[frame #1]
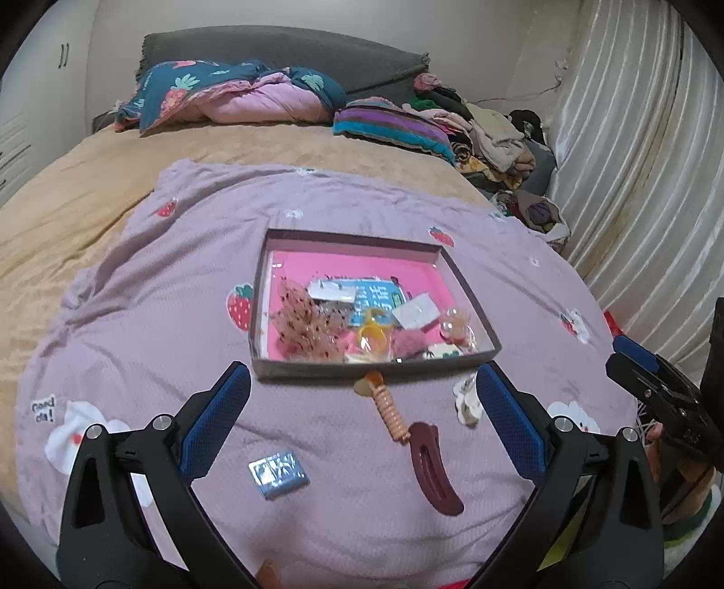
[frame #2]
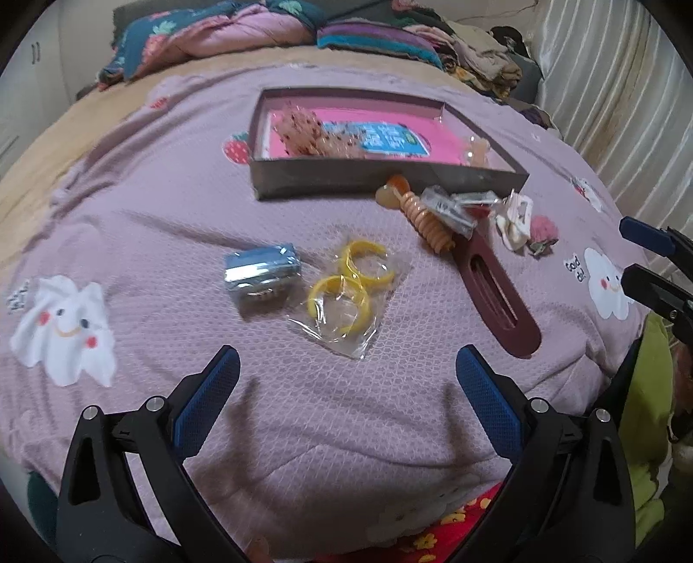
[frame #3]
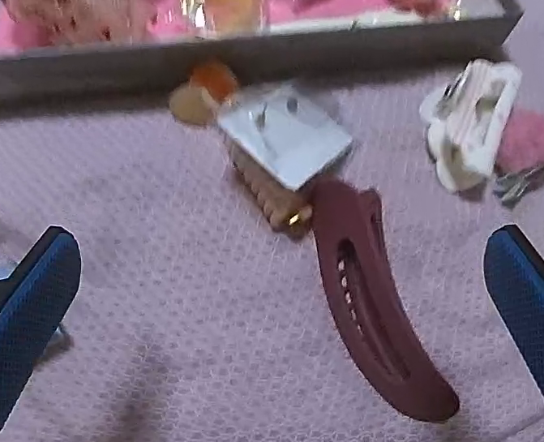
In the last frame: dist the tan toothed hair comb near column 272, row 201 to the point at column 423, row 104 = 10.4 cm.
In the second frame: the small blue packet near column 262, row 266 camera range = 14.3 cm.
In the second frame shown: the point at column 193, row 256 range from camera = 16.5 cm.
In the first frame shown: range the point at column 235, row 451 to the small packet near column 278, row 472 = 4.9 cm.
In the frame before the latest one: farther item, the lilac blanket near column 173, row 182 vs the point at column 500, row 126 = The point at column 500, row 126.
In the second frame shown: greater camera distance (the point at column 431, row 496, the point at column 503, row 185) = The point at column 503, row 185.
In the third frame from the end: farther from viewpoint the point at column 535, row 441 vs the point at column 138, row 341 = The point at column 138, row 341.
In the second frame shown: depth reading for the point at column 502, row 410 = 6.7 cm.
